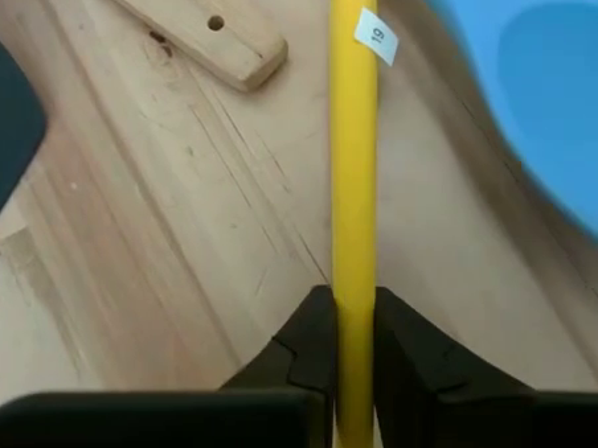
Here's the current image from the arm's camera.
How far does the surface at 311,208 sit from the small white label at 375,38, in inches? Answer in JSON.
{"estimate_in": 1.8}
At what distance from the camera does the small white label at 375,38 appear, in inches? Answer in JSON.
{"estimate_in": 3.1}
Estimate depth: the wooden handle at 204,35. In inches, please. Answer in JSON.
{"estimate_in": 4.6}
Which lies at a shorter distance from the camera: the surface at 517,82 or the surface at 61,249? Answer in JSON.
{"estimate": "surface at 517,82"}
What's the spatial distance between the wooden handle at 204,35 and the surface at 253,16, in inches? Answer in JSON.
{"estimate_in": 0.6}
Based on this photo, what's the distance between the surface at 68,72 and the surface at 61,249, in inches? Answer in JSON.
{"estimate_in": 2.0}
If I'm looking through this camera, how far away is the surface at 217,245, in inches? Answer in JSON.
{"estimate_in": 4.5}
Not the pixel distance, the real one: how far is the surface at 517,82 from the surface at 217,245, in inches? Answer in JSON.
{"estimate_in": 3.2}
